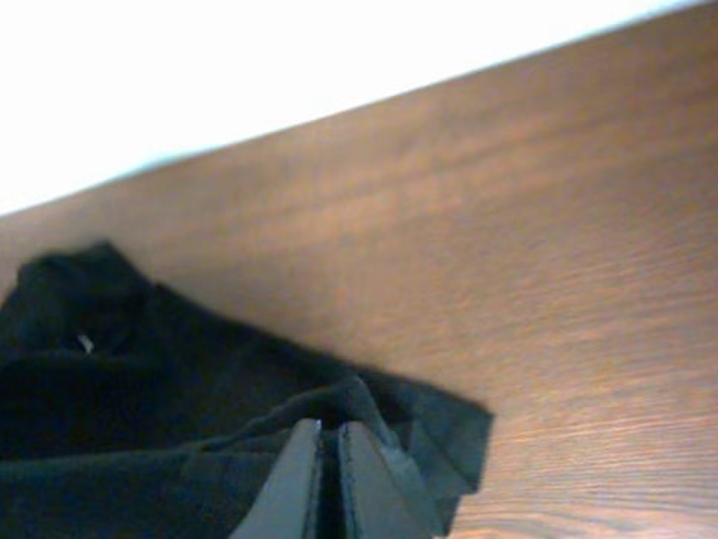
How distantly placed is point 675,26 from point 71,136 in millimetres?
599

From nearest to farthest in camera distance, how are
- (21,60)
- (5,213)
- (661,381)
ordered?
1. (661,381)
2. (21,60)
3. (5,213)

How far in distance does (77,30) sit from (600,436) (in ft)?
1.693

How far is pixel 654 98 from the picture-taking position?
438mm

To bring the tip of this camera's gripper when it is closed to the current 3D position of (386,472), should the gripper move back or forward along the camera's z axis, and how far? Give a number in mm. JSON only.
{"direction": "back", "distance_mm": 23}

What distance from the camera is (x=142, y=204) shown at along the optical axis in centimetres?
53.0

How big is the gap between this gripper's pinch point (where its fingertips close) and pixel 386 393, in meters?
0.316

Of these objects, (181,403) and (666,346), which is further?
(181,403)

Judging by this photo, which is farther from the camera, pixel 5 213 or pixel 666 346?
pixel 5 213

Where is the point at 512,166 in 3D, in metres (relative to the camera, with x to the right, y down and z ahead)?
(0.138, -0.093, 0.447)

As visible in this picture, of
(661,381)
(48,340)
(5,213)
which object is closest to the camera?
(661,381)

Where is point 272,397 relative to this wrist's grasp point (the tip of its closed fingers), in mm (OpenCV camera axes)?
(-67, 74, 314)

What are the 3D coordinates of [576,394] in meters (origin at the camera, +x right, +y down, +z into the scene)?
(0.163, 0.094, 0.374)

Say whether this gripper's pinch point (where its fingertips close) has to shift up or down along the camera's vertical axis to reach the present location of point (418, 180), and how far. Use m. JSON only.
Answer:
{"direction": "up", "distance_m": 0.119}

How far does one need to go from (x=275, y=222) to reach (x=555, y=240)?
258 mm

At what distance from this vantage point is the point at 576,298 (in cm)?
39.7

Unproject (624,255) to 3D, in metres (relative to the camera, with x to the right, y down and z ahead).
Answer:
(0.212, -0.011, 0.400)

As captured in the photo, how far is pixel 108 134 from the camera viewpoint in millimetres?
497

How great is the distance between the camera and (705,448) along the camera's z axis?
346mm

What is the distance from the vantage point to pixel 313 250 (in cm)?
46.3

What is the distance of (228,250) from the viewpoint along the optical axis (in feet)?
1.590

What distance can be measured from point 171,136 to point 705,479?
55.3 cm

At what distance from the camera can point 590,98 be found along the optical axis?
45.2cm

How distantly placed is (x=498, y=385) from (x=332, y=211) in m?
0.217

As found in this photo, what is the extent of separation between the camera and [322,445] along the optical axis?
84 mm

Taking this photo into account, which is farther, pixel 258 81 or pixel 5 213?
pixel 5 213

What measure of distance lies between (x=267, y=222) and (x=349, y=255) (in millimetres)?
96
